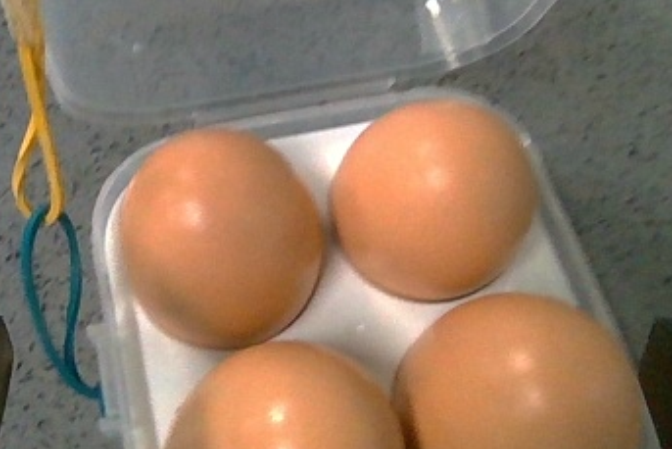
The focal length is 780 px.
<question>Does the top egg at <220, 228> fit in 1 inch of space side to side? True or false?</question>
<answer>False.</answer>
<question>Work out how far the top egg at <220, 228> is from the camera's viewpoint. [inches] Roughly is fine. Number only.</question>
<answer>6</answer>
